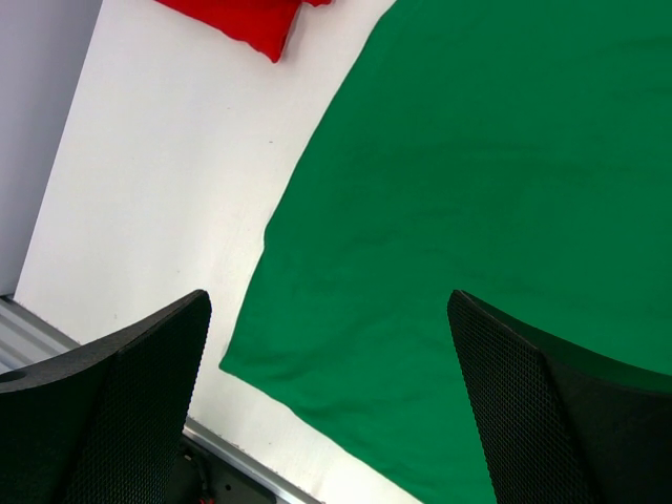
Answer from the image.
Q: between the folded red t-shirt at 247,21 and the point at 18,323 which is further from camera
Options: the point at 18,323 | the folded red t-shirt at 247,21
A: the point at 18,323
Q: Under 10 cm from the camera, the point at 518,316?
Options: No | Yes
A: No
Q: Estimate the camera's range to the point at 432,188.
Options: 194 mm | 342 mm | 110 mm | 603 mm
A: 342 mm
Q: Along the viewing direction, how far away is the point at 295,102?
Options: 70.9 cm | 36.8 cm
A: 36.8 cm
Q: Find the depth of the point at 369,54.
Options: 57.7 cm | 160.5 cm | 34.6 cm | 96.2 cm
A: 34.6 cm
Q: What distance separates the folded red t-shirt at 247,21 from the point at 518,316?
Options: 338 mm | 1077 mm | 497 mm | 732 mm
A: 338 mm
